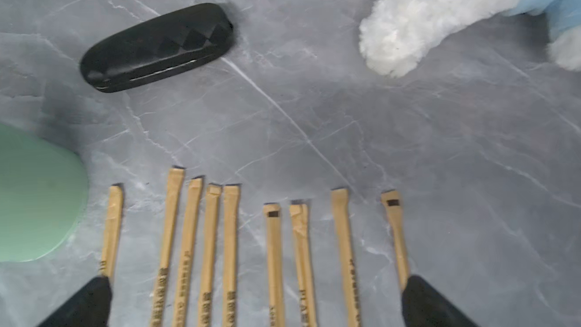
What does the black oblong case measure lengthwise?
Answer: 16.4 cm
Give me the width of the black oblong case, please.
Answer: 6.1 cm
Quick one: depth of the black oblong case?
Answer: 30.2 cm
